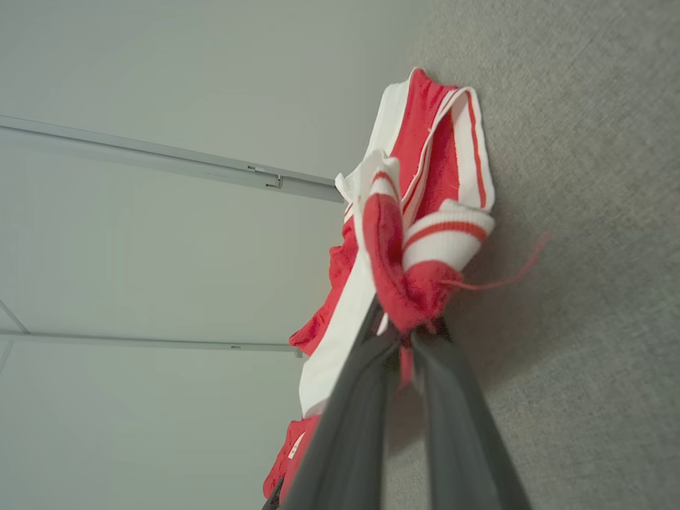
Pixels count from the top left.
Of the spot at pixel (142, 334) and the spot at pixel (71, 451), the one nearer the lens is the spot at pixel (71, 451).
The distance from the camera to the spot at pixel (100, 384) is 120 cm.
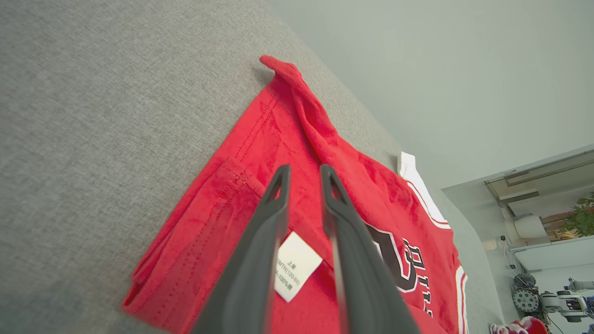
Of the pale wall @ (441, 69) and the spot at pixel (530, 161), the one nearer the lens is the pale wall @ (441, 69).
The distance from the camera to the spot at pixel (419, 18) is 49 cm.
